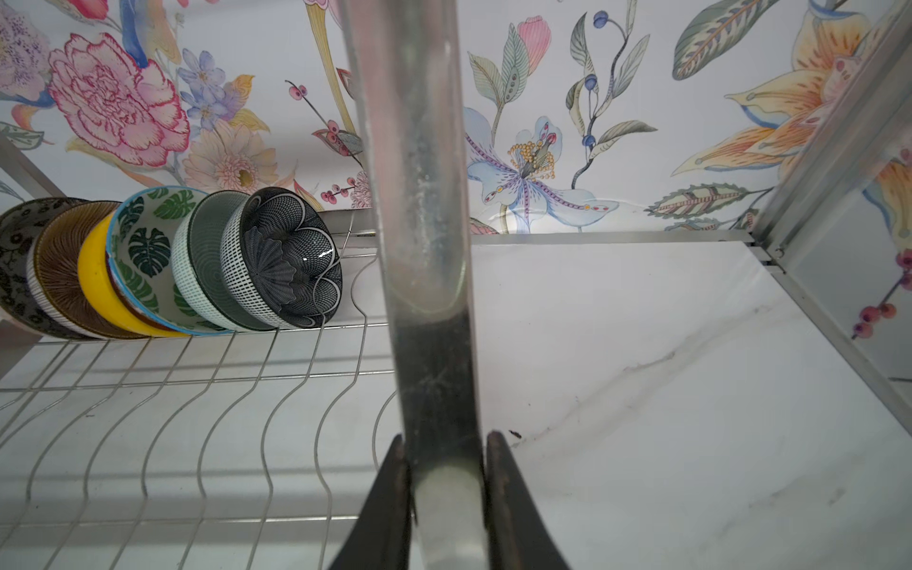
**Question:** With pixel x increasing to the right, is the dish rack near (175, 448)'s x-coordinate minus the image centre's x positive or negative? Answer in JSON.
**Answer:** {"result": "negative"}

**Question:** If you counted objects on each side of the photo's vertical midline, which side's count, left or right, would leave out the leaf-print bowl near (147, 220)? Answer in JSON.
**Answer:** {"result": "right"}

